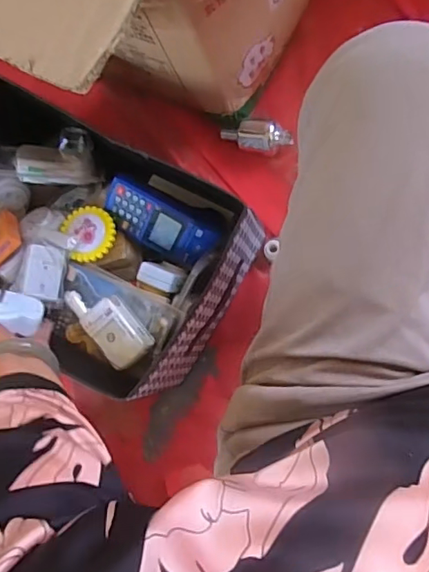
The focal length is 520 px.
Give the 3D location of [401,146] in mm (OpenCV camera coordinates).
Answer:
(123, -92, 330)

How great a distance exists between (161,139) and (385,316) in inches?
24.20

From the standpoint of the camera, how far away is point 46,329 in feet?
2.013

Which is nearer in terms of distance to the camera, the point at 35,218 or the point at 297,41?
the point at 35,218

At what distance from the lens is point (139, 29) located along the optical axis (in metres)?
0.644

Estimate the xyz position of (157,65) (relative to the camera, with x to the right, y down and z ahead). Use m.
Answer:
(-0.074, -0.300, 0.719)

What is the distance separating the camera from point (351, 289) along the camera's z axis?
1.155 feet

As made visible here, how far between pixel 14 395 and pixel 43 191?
0.465m

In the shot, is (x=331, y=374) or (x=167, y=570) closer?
(x=167, y=570)

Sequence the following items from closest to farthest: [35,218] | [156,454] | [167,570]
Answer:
[167,570] < [35,218] < [156,454]

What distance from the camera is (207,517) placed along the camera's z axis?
21.5 cm

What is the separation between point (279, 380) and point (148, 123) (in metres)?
0.615

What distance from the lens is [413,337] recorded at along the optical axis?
0.361 meters

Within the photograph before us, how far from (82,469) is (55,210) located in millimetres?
485

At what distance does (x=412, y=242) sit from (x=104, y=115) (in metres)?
0.645

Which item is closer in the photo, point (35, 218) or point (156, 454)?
point (35, 218)

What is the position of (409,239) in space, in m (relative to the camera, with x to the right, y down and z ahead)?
(0.135, -0.032, 0.345)

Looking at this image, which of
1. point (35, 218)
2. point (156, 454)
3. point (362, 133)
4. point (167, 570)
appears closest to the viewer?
point (167, 570)

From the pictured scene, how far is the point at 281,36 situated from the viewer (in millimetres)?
762

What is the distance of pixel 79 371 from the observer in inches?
29.18

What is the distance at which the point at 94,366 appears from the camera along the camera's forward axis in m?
0.746

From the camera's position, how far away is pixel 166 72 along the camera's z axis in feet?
2.380

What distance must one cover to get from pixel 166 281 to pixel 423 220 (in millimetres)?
417
